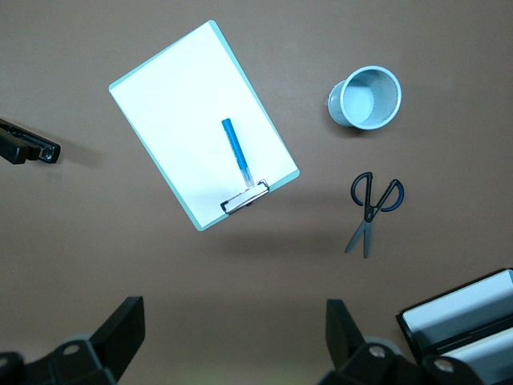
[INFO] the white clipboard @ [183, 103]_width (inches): 8.7
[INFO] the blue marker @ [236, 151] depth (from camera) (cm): 54.8
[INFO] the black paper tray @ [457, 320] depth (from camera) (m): 0.589
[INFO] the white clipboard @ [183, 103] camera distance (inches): 21.6
